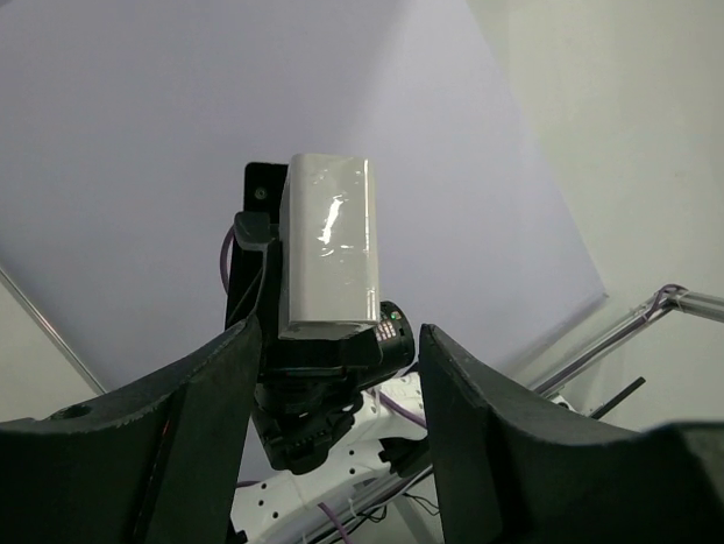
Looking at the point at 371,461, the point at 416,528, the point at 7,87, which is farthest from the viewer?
the point at 416,528

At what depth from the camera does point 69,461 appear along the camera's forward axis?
0.051 m

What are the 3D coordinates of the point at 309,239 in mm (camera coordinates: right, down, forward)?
(-16, -10, 140)

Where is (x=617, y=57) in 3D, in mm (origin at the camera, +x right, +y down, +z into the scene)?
(502, -421, 895)

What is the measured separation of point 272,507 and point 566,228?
70.3 centimetres

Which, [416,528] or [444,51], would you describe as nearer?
[444,51]

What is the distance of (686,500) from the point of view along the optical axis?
0.109 ft

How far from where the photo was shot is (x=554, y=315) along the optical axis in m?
0.895

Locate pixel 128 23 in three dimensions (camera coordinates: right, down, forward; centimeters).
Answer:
(-36.4, -38.7, 70.2)

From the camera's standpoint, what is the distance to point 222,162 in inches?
29.57

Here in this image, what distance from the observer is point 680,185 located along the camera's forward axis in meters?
0.947

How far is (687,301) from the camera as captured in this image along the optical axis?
807mm

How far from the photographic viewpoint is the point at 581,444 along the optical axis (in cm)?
4.1

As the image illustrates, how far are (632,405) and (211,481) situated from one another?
1119 millimetres

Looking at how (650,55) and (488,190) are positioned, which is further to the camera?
(650,55)

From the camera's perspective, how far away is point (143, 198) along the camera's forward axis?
74.0 cm

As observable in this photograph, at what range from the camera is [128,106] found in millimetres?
718

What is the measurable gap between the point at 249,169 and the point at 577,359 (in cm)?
78.1

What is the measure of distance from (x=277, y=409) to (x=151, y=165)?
0.569m

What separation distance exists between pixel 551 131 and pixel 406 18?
1.177 feet

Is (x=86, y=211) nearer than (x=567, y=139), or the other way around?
(x=86, y=211)

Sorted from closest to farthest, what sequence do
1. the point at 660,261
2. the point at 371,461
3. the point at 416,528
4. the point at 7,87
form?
the point at 371,461
the point at 7,87
the point at 416,528
the point at 660,261

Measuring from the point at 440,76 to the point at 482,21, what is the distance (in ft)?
0.558
